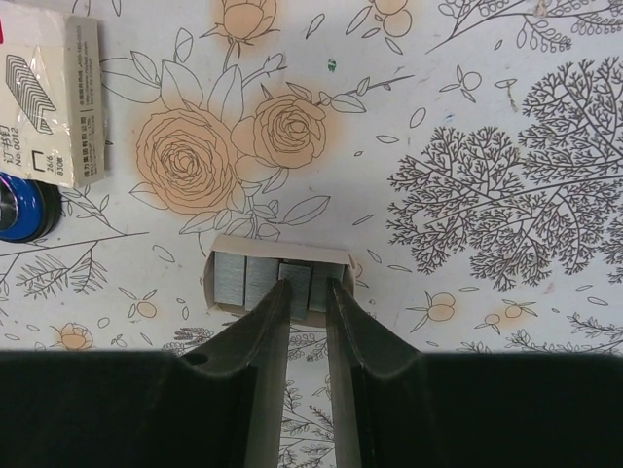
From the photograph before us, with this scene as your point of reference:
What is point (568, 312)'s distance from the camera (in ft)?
0.525

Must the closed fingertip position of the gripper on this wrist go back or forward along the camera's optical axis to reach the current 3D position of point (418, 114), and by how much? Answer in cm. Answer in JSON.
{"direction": "back", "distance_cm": 2.0}

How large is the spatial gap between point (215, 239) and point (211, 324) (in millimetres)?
46

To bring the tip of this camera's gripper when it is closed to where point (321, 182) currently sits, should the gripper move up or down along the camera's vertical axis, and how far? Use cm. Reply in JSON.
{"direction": "up", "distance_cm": 4.0}

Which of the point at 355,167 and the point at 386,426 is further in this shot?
the point at 355,167

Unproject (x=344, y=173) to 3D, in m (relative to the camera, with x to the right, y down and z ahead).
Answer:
(0.012, -0.024, 0.141)

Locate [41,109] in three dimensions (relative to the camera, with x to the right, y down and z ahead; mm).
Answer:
(-86, -41, 120)

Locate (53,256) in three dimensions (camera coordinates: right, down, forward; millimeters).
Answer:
(-116, 8, 169)

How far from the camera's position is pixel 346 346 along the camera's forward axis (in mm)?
82

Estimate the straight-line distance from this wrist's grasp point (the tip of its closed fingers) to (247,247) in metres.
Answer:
0.029

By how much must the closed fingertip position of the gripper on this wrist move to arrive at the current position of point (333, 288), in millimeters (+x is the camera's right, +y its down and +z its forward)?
(9, -2, -20)

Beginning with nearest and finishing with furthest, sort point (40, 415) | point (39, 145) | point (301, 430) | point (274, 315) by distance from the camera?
point (40, 415) < point (274, 315) < point (39, 145) < point (301, 430)

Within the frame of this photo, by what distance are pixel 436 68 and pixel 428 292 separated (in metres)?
0.087

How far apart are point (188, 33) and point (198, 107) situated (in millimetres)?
23

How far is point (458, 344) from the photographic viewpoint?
173 mm

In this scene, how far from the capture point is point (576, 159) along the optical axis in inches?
5.19

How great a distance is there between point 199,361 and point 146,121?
10.2 cm

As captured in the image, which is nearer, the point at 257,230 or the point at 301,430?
the point at 257,230

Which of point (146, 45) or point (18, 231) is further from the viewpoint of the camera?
point (18, 231)

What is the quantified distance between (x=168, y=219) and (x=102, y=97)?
5.0 cm

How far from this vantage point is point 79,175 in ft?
0.429

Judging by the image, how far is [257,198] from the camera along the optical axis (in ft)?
0.487

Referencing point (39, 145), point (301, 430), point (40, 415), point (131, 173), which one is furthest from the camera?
point (301, 430)

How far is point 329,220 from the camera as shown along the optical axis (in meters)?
0.150

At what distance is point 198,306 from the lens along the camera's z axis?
0.175 meters

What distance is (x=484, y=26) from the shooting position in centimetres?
11.6

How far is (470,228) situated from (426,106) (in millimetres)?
50
